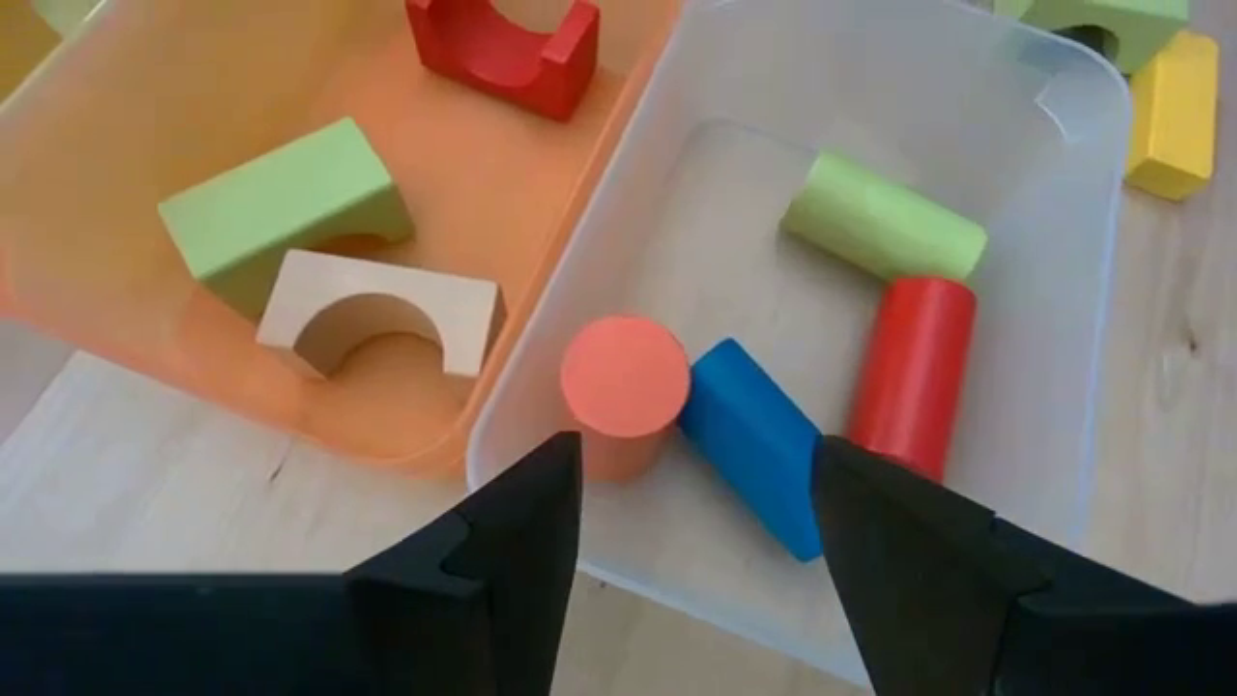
The width across the green cylinder at (884, 217) works out to 1 inch.
Along the camera's viewing axis, the bin is 7 inches out.
Measured from the camera, the closer of the red cylinder at (913, 372) and the salmon cylinder at (625, 377) is the salmon cylinder.
